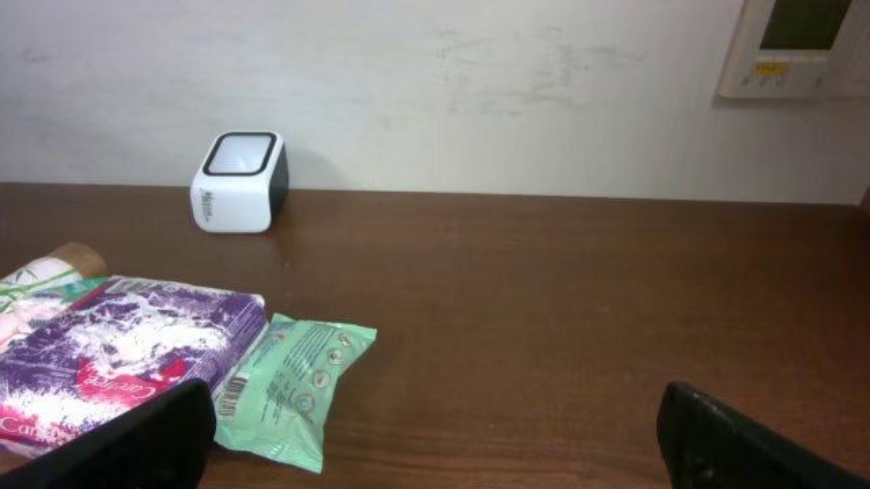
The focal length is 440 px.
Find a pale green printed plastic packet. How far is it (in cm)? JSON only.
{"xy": [273, 402], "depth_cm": 25.6}
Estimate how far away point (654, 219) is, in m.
0.559
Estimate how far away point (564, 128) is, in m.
0.572
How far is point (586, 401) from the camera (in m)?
0.311
